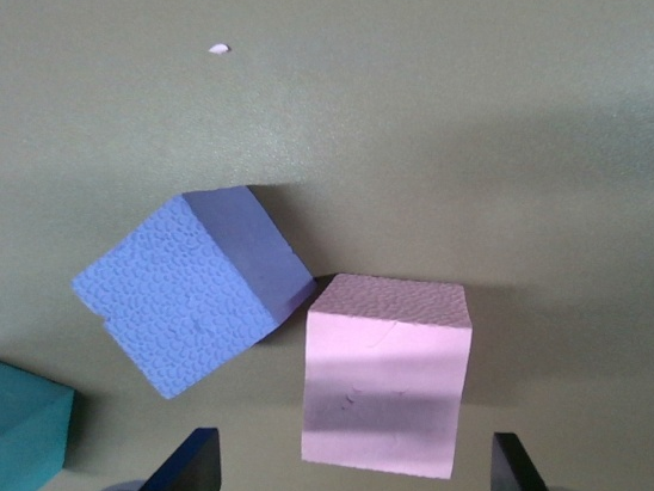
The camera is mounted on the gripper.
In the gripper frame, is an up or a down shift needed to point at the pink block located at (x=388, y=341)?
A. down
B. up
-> B
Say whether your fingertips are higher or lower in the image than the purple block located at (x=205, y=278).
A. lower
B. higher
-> A
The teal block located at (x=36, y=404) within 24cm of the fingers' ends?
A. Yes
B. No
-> A
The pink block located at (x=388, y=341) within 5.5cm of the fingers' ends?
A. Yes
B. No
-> A
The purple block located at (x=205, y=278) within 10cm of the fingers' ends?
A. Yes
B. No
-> A
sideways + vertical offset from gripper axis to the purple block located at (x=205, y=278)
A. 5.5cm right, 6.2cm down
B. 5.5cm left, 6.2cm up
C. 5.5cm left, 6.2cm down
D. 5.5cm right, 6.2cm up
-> B
